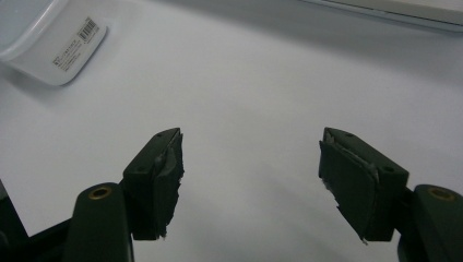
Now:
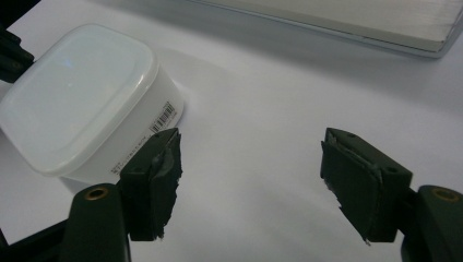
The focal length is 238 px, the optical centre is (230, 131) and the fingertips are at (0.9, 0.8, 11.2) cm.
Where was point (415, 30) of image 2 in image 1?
[446, 1]
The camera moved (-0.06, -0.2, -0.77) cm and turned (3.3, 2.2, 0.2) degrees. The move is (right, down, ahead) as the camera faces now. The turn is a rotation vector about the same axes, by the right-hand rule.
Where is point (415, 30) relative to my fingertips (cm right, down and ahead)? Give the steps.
In image 1: (446, 1)
Lens distortion: small, but the point shifts too little to triangulate reliably
Depth by eye ≈ 17.2 cm
Right of the camera ≈ 13.5 cm
Down from the camera ≈ -7.4 cm
Offset = (right, down, depth) - fingertips = (13.5, -7.4, 17.2) - (0.9, 0.8, 11.2) = (12.6, -8.2, 6.0) cm
Is that point where the fingertips would close? no
